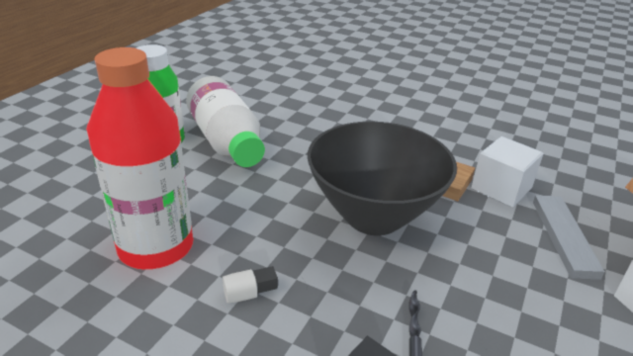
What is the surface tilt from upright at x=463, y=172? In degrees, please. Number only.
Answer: 89
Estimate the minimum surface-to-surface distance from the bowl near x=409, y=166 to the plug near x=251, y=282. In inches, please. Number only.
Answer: 2.6
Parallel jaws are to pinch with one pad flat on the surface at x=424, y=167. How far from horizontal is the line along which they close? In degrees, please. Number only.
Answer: 29
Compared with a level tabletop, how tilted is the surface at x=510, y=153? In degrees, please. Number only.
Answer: 0
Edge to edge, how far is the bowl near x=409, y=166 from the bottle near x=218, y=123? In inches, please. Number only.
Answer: 2.5
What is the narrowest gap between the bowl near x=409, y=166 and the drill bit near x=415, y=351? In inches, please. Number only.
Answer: 2.0
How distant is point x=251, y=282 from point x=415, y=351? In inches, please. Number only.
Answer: 4.5
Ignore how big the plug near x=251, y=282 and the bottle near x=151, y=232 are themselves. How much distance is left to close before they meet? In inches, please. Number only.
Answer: 1.8
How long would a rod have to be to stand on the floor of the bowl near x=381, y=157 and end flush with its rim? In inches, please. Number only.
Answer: 2.3
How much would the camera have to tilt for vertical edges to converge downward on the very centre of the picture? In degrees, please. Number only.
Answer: 55
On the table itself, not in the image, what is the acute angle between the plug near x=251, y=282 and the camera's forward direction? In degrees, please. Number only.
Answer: 69
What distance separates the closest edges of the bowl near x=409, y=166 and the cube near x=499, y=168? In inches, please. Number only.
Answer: 1.9
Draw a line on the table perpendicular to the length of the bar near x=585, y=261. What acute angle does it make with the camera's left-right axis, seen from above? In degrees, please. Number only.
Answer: 0
